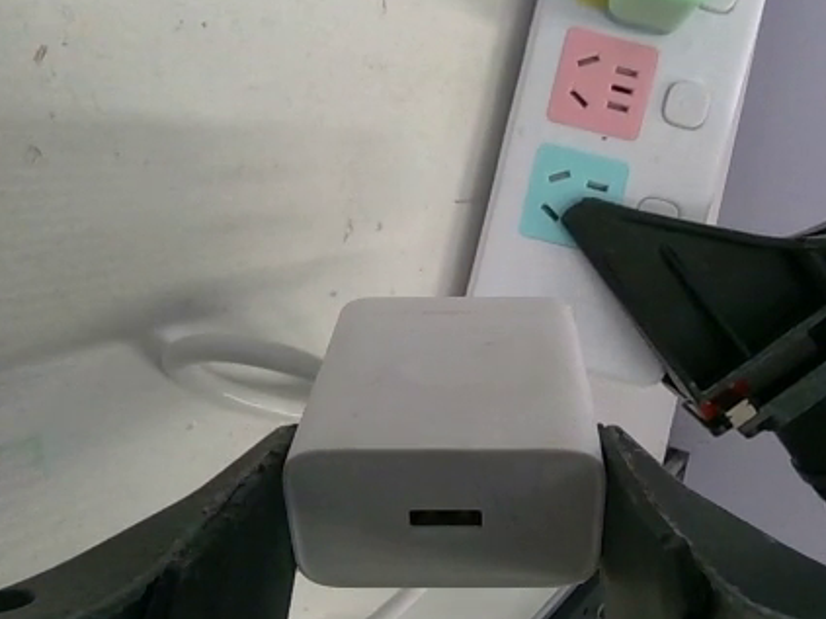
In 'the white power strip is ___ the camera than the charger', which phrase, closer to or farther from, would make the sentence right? farther from
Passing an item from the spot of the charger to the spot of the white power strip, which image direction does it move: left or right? right
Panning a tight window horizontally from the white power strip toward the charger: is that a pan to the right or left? left
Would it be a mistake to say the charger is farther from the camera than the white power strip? yes
